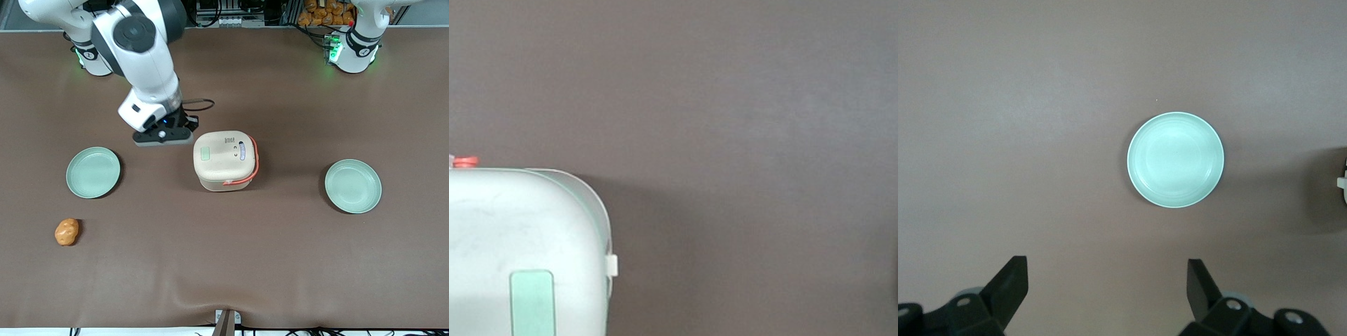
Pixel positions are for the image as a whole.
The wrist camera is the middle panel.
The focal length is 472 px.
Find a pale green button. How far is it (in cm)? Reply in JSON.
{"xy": [532, 307], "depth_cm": 28.0}
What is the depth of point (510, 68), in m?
0.453
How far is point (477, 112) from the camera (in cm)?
45.7
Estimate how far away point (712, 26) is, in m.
0.444
